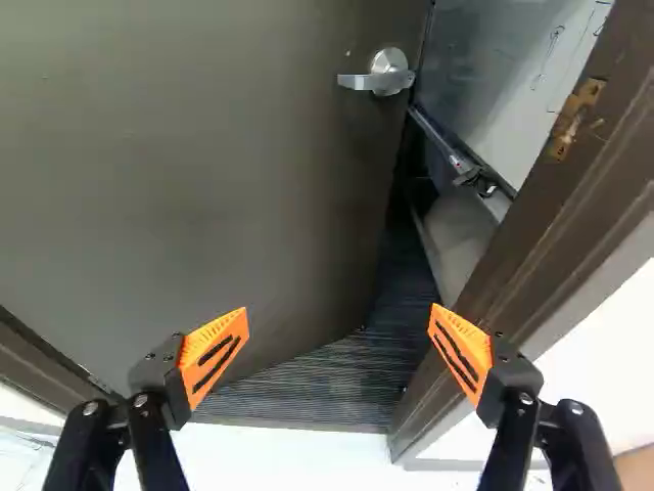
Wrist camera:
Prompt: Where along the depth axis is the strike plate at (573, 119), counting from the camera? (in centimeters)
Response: 20.7 cm

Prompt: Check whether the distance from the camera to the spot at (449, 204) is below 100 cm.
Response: no

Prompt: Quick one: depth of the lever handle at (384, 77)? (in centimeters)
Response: 45.3 cm

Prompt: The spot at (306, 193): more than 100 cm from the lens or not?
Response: no

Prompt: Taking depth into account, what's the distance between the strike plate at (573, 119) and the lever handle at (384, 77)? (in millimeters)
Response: 345 mm

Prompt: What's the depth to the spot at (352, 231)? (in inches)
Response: 29.4 in

